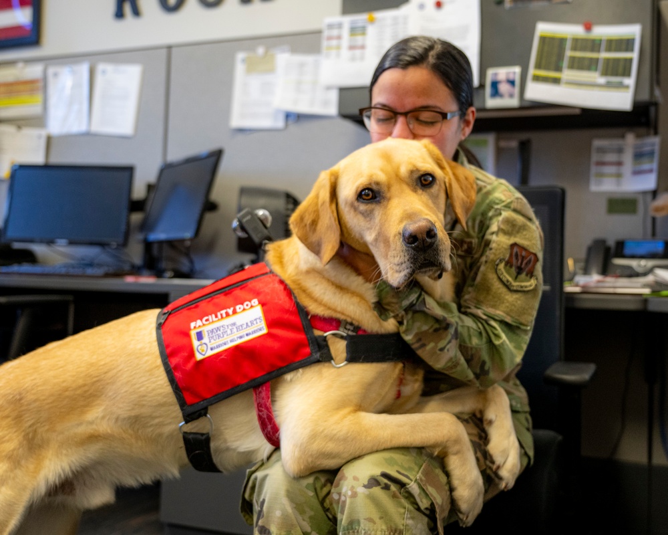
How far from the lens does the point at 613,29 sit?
1790 millimetres

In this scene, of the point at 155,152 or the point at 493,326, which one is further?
the point at 155,152

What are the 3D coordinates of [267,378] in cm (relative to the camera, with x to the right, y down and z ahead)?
(-11, 19, 103)

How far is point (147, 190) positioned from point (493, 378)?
6.49ft

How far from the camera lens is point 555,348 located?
152cm

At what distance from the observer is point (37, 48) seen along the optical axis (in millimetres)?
3016

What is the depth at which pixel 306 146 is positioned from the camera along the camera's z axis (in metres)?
2.47

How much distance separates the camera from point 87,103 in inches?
113

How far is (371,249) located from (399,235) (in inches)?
4.0

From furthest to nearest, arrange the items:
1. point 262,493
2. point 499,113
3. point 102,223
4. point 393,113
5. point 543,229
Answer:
point 102,223, point 499,113, point 543,229, point 393,113, point 262,493

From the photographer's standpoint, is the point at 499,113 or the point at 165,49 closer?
the point at 499,113

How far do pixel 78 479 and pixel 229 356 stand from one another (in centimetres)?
38

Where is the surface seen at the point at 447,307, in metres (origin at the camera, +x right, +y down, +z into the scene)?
(0.20, 0.07, 1.08)

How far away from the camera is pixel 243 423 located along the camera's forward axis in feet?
3.57

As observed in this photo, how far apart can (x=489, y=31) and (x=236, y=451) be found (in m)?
1.53

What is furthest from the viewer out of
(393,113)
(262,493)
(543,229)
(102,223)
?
(102,223)

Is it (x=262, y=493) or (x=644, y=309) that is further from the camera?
(x=644, y=309)

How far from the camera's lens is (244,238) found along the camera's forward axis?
2.12 meters

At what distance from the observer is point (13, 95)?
3027mm

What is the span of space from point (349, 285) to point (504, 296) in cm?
29

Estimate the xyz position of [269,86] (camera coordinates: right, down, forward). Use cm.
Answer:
(-27, -76, 253)

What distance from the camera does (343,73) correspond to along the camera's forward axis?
7.19 ft

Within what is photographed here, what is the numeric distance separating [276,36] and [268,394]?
1907mm
